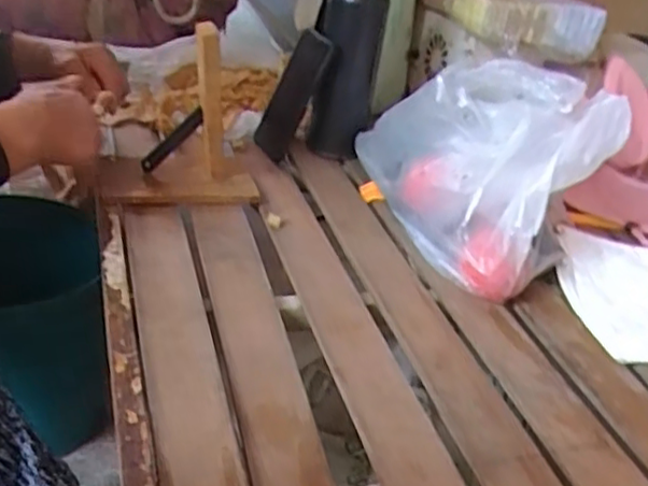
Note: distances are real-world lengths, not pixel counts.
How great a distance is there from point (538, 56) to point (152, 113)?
54.7 centimetres

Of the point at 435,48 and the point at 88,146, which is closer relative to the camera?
the point at 88,146

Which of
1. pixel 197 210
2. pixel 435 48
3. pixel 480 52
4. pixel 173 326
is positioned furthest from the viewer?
pixel 435 48

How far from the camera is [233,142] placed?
0.982 meters

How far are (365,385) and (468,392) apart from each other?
9.0cm

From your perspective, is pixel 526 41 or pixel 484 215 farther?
pixel 526 41

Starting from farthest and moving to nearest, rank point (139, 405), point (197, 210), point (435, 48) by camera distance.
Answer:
point (435, 48), point (197, 210), point (139, 405)

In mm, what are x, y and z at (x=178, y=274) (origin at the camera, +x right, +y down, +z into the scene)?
(-138, 30, 676)

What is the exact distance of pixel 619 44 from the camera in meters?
1.061

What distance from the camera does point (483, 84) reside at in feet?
2.680

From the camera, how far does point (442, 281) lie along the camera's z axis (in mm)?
772

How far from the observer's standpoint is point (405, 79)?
118.7 centimetres

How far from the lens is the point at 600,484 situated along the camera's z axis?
54.5 centimetres

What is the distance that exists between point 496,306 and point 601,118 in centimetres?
21.1

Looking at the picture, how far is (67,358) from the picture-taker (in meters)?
0.818

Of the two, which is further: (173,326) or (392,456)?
(173,326)

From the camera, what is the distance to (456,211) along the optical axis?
733 millimetres

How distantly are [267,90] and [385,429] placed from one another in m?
0.722

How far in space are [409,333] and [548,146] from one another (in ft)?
0.833

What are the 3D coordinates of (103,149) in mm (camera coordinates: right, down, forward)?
(-261, -110, 844)

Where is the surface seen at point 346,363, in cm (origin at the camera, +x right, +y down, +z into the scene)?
(2.0, 10.8, 63.8)

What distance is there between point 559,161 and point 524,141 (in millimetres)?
57

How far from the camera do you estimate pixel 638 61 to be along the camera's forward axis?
1.090 metres
